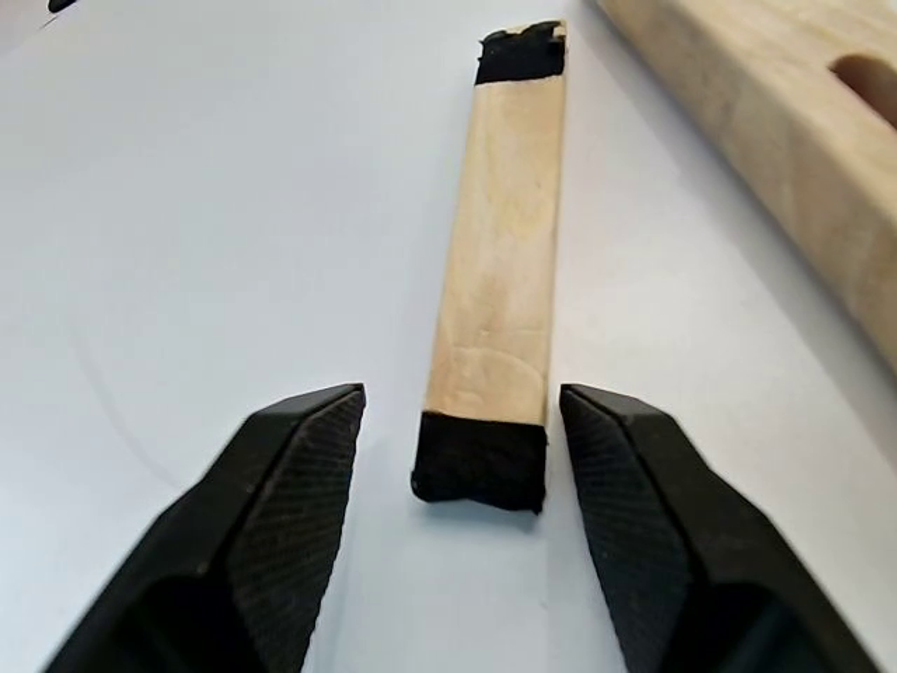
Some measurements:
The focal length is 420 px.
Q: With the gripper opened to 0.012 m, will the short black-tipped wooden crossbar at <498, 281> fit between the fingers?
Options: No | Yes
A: No
